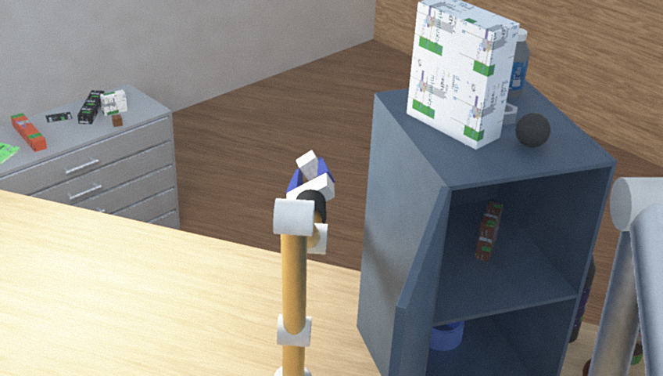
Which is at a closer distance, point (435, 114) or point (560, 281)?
point (435, 114)

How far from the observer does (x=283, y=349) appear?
160.6 centimetres

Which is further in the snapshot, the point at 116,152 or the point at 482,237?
the point at 116,152

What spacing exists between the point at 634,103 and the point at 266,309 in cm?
262.0

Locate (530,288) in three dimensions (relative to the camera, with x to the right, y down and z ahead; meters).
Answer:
(0.357, 0.180, 1.518)

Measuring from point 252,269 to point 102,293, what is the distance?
343 millimetres

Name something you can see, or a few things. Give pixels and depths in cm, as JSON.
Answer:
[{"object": "block", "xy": [309, 165], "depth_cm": 182.3}, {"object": "ball", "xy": [532, 129], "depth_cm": 134.7}]

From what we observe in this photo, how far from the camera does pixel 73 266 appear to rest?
1961 mm

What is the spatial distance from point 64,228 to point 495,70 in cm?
122.9

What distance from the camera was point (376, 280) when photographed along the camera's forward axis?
1.659 m

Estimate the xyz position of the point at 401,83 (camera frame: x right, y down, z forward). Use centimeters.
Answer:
(37.3, -55.6, 450.5)

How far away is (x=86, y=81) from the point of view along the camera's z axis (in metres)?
3.711

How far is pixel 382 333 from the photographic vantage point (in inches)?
65.65

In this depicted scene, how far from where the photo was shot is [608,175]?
137.2 cm

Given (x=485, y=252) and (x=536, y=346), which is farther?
(x=536, y=346)

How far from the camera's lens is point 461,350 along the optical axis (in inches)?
69.81

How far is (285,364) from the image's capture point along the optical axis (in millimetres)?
1617

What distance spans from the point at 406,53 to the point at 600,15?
1259 mm
